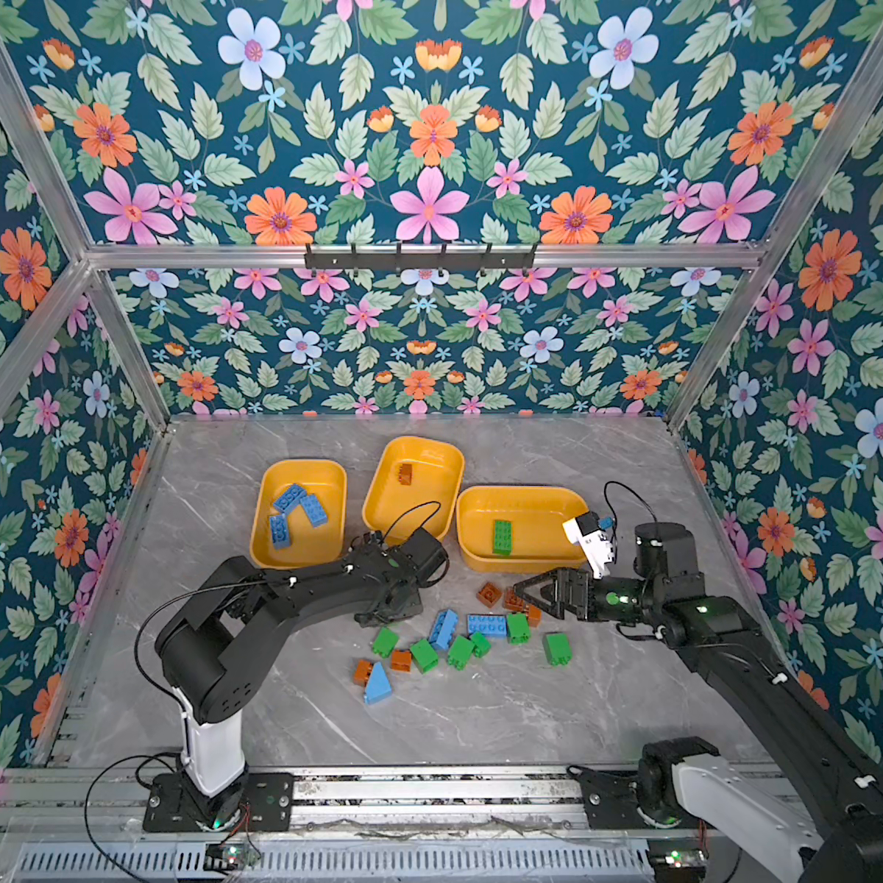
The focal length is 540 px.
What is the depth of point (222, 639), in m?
0.486
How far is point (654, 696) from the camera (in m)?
0.847
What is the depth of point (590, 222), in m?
0.918
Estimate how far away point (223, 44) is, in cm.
71.8
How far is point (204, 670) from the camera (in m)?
0.481
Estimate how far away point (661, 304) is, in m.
1.042
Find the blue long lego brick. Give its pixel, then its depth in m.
(296, 492), 1.064 m
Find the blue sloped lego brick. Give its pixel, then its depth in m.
(377, 689), 0.824 m
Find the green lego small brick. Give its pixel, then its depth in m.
(461, 649), 0.867 m
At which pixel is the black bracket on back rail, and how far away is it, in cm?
(438, 263), 93.3 cm
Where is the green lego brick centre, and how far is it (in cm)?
(517, 625), 89.5 cm
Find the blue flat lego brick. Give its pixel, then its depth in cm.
(492, 623), 90.2 cm
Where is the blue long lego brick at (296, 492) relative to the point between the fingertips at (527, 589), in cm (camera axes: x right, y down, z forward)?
-38.4, -12.7, 28.4
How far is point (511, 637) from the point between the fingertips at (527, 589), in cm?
14.8
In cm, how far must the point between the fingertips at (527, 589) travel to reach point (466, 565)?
20.1
